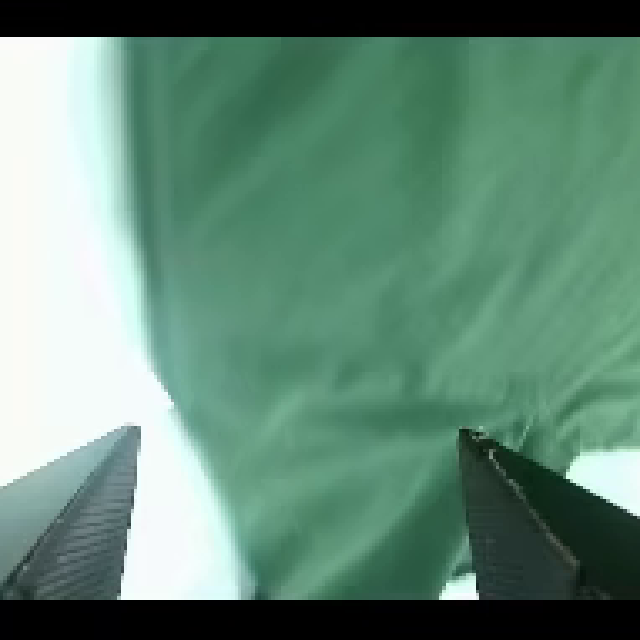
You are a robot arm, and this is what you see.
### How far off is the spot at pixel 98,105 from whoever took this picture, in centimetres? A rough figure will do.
approx. 18 centimetres

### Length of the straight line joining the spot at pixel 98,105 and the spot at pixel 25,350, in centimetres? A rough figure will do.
approx. 7 centimetres

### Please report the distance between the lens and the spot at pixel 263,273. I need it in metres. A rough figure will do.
approx. 0.24 metres

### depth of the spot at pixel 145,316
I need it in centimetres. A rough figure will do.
approx. 22 centimetres

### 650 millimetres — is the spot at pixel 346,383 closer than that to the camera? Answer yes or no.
yes

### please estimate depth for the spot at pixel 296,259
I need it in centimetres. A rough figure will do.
approx. 24 centimetres

